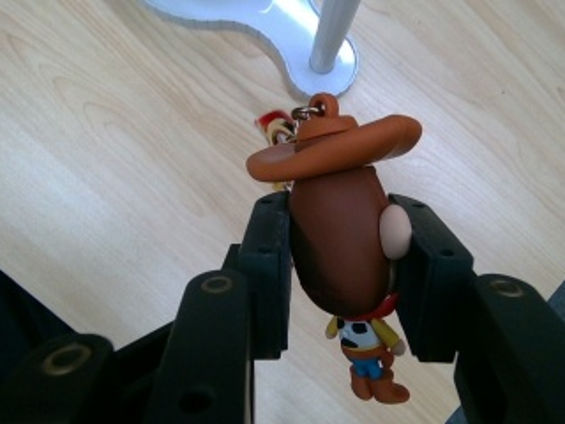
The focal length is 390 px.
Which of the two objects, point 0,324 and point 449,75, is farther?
point 0,324

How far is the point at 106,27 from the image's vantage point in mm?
309

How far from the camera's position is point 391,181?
0.321 metres

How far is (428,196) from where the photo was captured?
32.2 centimetres

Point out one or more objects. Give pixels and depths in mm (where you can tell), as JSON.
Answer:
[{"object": "small cowboy figure keychain", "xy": [339, 239]}, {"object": "upright post", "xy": [332, 34], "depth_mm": 233}]

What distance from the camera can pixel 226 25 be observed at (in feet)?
1.011

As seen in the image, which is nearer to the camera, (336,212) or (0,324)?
(336,212)

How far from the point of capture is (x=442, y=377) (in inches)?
12.80

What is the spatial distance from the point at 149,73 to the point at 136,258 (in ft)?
0.485

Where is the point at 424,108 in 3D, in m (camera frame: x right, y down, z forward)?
(0.122, -0.088, 0.320)

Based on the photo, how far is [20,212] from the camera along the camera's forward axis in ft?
1.015

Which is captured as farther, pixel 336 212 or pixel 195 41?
pixel 195 41

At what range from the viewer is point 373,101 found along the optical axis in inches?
12.51

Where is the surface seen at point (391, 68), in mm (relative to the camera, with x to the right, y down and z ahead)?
(92, -122, 318)

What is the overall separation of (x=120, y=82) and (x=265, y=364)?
25.6 cm

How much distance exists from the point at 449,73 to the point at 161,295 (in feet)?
0.997

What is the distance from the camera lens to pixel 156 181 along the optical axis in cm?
31.3

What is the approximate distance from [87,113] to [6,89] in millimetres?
62
